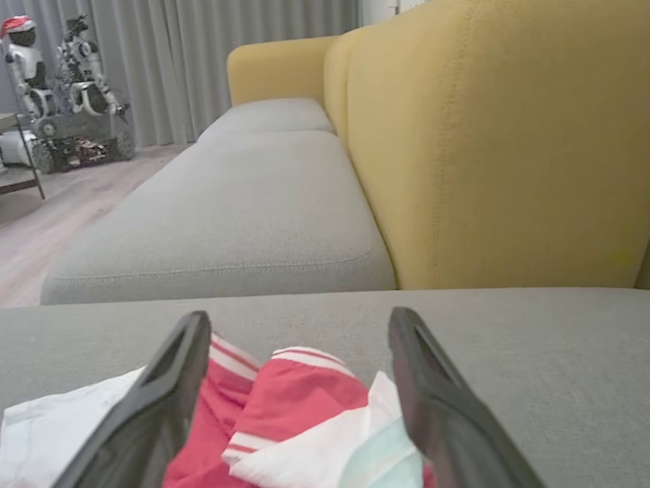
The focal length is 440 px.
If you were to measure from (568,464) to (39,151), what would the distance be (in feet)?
11.822

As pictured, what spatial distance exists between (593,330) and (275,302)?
298 mm

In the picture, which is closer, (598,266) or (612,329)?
(612,329)

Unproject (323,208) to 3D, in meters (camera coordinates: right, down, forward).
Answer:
(-0.004, -0.062, 0.803)

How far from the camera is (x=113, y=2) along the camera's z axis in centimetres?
340.5

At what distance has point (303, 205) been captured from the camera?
2.654 ft

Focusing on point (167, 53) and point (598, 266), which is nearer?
point (598, 266)

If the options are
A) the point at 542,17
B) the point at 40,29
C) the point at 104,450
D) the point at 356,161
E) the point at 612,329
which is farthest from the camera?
the point at 40,29

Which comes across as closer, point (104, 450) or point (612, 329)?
point (104, 450)

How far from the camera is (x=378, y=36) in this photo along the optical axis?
3.522 ft

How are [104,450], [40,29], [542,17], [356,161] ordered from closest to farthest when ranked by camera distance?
[104,450] → [542,17] → [356,161] → [40,29]

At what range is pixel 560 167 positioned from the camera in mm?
549

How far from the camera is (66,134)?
3.125 meters

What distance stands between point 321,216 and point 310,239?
0.088 meters

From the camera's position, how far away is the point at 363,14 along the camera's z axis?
3.200 m

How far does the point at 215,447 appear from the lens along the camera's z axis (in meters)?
0.256

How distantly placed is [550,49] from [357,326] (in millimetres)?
367

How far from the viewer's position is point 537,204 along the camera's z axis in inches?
22.34

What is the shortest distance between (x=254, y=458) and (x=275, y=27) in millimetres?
3773

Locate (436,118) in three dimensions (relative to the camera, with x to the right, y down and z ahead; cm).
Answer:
(13.3, -15.0, 56.2)

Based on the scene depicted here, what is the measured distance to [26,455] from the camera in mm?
265

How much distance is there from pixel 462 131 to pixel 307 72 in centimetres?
243.3

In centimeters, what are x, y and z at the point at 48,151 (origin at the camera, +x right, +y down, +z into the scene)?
(-193.5, -64.9, 302.8)
